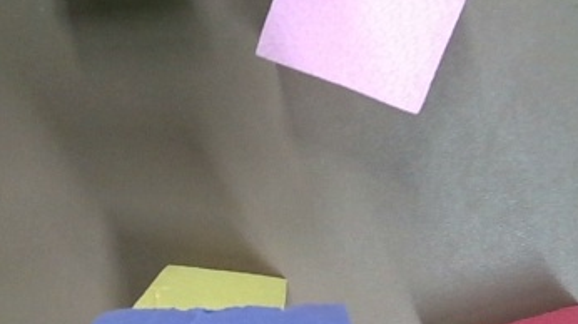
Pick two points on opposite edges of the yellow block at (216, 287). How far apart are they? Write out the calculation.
Physical span ≈ 6.2 cm
Edge pixels: (149, 287), (286, 287)
Span in the image = 286 − 149 = 137 px
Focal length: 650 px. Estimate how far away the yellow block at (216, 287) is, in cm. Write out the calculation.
Depth = focal length × physical span / span in the image = 650 × 6.2 / 137 = 29.4 cm
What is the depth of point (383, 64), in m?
0.213
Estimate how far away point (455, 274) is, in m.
0.297
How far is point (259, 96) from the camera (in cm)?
28.4
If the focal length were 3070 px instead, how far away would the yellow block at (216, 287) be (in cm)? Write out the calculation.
Depth = focal length × physical span / span in the image = 3070 × 6.2 / 137 = 138.9 cm
